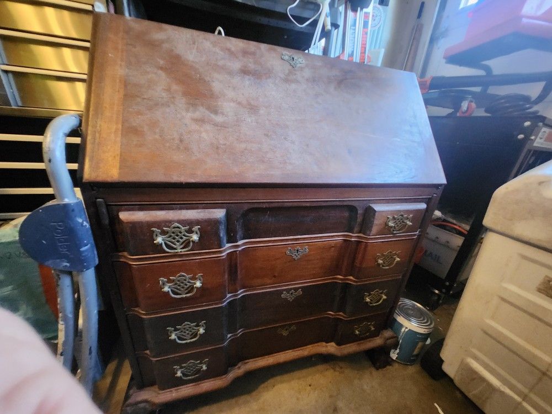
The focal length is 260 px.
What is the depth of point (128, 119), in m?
0.545
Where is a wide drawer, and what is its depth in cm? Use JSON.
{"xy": [255, 271], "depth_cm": 68.4}
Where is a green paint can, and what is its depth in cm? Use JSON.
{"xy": [410, 330], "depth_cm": 91.8}
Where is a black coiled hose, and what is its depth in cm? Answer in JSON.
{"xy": [511, 105], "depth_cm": 104.1}
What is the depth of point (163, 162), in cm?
53.3
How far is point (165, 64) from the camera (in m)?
0.603
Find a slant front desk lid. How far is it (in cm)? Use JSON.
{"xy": [244, 112], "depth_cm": 63.1}
